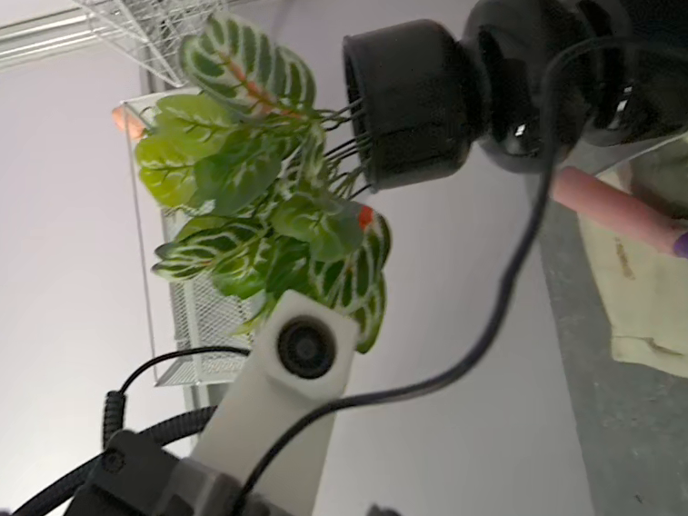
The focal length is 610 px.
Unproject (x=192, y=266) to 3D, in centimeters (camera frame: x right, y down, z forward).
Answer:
(-8.4, 0.4, 32.6)

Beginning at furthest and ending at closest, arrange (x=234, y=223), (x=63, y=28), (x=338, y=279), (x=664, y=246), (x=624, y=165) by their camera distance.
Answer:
(x=63, y=28) > (x=624, y=165) > (x=664, y=246) > (x=338, y=279) > (x=234, y=223)

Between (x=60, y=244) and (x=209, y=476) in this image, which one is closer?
(x=209, y=476)

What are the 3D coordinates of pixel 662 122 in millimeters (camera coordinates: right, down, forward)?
(163, -71, 379)

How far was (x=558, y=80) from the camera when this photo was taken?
1.153 feet

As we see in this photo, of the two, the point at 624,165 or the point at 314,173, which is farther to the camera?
the point at 624,165

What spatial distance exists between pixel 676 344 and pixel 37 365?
647mm

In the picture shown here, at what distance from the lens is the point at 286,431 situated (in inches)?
8.18

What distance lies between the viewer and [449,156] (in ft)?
1.23

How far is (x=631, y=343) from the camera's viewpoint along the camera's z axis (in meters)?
0.51

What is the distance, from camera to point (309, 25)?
722 mm

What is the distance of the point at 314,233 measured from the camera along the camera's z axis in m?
0.31

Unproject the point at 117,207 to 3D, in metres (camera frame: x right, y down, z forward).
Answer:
(-0.282, -0.058, 0.718)

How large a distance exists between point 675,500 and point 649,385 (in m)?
0.07

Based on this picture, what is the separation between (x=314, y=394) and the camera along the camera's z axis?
215 millimetres

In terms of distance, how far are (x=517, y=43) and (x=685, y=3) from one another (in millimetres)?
78

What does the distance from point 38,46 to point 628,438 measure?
2.348ft

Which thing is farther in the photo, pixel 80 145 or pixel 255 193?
pixel 80 145

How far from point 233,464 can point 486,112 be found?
0.24m

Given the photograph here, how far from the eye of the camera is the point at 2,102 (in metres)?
0.71

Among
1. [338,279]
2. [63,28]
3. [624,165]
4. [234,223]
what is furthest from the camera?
[63,28]

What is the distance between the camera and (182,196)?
0.31m

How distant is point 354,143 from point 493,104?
7.6 cm
